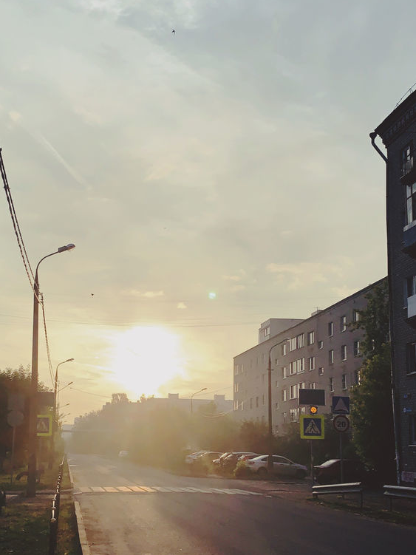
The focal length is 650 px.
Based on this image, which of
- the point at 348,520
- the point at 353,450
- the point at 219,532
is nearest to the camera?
the point at 219,532

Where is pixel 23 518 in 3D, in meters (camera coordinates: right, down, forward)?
(-5.00, 6.51, 16.76)

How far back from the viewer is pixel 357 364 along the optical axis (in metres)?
56.8

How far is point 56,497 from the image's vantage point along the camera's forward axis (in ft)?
32.9

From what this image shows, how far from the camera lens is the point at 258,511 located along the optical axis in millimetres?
19674

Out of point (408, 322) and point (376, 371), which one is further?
point (376, 371)

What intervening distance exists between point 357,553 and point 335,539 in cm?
195

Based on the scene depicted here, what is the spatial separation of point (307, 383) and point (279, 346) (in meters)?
10.8

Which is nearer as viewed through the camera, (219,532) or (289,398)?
(219,532)

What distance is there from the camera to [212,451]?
63.9 meters

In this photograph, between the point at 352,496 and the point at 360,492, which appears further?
the point at 352,496

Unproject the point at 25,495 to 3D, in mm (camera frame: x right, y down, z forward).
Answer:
(-7230, 8628, 24646)

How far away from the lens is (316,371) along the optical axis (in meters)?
64.6

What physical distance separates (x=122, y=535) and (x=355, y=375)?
45.5m

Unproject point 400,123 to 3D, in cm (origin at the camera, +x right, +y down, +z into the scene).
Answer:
(869, -684, 3084)

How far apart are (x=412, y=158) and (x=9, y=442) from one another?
1205 inches

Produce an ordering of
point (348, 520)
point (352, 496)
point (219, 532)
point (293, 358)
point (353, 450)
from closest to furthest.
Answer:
1. point (219, 532)
2. point (348, 520)
3. point (352, 496)
4. point (353, 450)
5. point (293, 358)

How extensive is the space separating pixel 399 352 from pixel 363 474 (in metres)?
9.16

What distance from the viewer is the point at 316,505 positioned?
2272 centimetres

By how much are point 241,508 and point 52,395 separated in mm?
9071

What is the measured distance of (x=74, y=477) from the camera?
40.0 m

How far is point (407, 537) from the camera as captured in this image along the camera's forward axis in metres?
14.2

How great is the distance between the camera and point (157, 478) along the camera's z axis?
39.5 m
